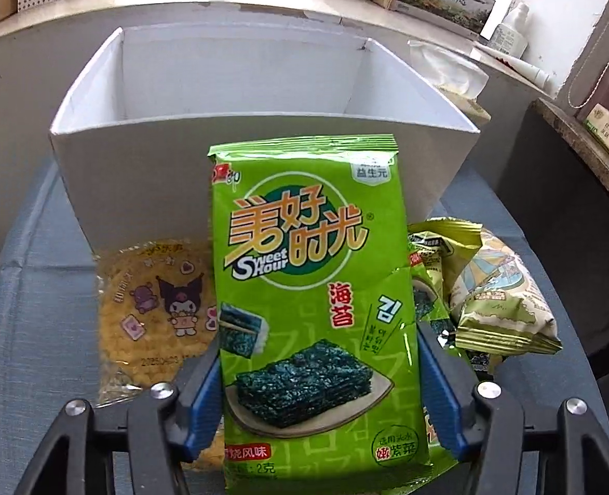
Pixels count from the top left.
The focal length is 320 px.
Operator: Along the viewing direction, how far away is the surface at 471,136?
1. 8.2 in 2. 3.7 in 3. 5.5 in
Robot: 1
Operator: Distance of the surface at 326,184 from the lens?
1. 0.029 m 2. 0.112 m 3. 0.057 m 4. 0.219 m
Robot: 2
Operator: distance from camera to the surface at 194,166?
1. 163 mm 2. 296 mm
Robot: 1
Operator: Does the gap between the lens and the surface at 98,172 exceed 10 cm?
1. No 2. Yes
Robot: 2
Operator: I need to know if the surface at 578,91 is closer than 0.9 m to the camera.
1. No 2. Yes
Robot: 2
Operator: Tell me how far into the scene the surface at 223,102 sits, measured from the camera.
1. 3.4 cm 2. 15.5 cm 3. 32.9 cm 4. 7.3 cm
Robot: 3
